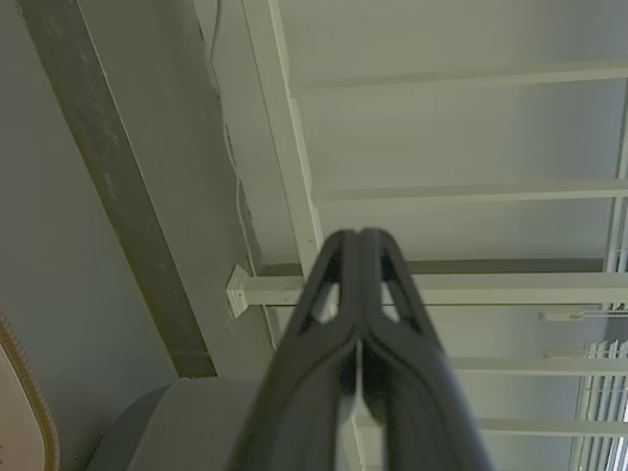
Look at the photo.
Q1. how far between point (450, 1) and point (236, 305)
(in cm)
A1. 62.8

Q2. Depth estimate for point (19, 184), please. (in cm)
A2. 65.3

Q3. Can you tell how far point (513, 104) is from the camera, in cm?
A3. 92.9

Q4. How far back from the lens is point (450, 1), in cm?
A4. 89.8

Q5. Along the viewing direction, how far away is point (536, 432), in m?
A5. 1.209

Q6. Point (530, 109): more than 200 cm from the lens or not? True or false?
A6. false

